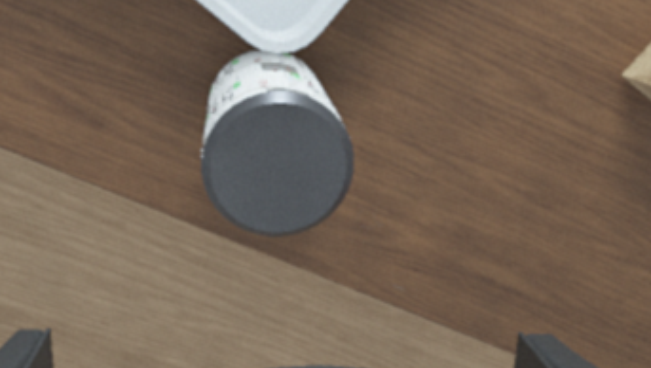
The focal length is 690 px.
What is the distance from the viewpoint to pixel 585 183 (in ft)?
1.482

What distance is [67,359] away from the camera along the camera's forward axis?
147.8 cm

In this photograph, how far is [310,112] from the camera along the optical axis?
288 mm

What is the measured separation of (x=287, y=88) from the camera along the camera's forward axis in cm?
29.3

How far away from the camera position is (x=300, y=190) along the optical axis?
29.9cm

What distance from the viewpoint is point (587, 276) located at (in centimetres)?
47.4

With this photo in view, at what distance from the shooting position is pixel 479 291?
0.468 meters

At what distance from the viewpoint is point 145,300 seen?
1454mm

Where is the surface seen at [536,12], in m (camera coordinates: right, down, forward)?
(0.115, -0.096, 0.412)
